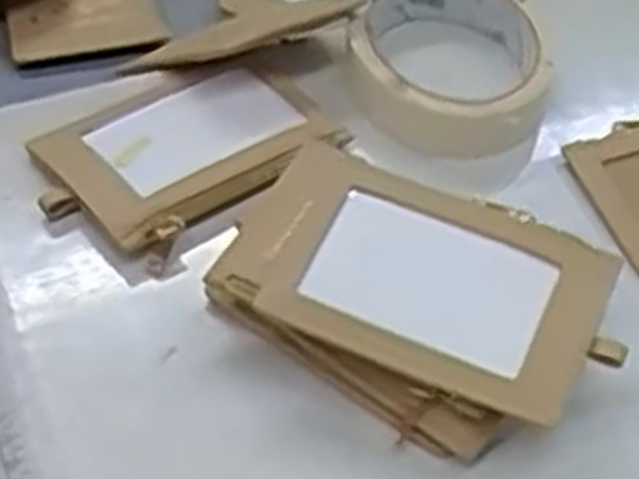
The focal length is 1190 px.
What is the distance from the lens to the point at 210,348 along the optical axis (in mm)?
430

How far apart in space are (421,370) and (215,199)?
0.397 feet

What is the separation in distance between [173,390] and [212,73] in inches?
6.23

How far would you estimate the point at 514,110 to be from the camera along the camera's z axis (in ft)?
1.612

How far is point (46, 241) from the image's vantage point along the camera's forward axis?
466 millimetres

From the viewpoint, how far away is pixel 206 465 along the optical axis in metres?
0.398

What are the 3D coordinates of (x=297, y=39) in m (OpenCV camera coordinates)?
(-0.009, -0.091, 0.547)

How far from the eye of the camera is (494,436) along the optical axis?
1.329ft

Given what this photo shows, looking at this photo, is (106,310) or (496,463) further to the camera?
(106,310)

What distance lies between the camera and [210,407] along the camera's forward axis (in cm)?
41.3

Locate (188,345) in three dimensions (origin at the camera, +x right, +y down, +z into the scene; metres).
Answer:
(-0.047, 0.038, 0.431)

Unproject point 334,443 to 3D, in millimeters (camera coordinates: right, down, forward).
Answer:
(5, 70, 406)

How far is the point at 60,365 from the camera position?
16.91 inches

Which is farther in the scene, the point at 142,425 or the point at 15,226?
the point at 15,226

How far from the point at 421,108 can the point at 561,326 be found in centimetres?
13.8

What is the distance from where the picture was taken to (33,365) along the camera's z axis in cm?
43.3

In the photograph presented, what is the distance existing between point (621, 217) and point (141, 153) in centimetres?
19.6

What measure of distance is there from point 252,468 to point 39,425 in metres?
0.076

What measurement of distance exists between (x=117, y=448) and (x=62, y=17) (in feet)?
0.893

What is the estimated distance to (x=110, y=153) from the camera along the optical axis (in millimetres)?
484

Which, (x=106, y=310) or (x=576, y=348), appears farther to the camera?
(x=106, y=310)
